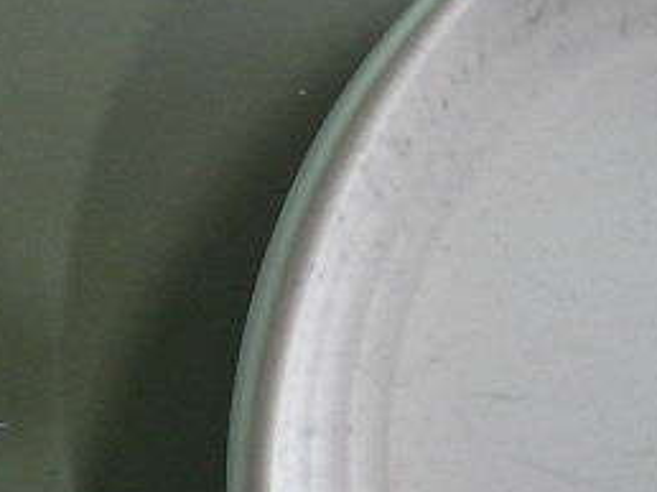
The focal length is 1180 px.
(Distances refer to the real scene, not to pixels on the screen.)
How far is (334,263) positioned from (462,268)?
3.0 cm

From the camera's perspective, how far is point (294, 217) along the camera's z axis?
190 mm

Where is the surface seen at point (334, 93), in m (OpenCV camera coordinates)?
(0.001, -0.029, 0.223)

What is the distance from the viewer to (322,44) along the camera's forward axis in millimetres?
220

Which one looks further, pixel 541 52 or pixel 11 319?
pixel 541 52

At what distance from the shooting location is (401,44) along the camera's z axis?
0.631 ft

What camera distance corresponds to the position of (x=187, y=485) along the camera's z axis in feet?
0.718

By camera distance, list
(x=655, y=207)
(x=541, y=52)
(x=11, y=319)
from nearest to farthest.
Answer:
1. (x=11, y=319)
2. (x=541, y=52)
3. (x=655, y=207)

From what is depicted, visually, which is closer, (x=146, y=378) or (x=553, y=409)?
(x=146, y=378)

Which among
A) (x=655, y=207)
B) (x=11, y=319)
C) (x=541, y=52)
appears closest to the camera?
(x=11, y=319)

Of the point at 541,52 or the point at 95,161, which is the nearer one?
the point at 95,161

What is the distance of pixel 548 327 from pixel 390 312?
0.037 m

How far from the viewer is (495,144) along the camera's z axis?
0.740ft

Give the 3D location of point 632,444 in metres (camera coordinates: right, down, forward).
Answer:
(0.062, 0.040, 0.253)

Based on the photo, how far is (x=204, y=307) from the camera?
216mm

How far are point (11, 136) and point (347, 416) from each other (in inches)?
3.06

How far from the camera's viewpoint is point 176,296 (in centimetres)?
21.3

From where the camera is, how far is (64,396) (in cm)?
20.6

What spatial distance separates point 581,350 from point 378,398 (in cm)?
4.8

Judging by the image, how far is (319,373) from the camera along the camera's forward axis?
0.695 feet

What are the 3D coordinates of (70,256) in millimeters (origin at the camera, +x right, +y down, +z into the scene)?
(-45, 2, 203)

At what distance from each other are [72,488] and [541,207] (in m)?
0.102

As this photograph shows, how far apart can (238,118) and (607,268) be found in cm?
8.2
